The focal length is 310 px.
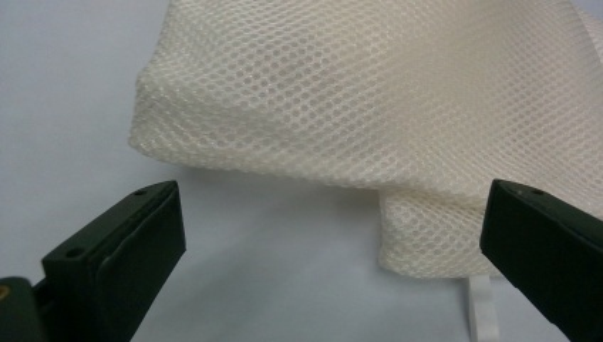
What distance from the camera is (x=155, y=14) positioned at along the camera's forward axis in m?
0.195

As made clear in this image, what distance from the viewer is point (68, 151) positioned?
0.152 meters

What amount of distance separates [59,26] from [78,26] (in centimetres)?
1.1

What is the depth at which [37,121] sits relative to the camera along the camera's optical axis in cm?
15.6

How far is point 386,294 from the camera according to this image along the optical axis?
148 millimetres

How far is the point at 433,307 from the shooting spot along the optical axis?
0.489 ft

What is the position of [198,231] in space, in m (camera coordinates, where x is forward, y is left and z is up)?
(0.148, 0.050, -0.029)

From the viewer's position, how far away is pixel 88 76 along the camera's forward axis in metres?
0.171

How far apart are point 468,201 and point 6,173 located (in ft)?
0.749

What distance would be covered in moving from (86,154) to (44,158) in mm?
18

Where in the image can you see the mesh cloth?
(369, 113)

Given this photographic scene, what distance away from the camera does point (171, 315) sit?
5.15 inches

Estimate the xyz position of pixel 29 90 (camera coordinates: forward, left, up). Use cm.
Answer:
(16.1, 14.4, 4.3)

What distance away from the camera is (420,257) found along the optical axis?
0.152 meters

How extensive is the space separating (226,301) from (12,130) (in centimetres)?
13.5
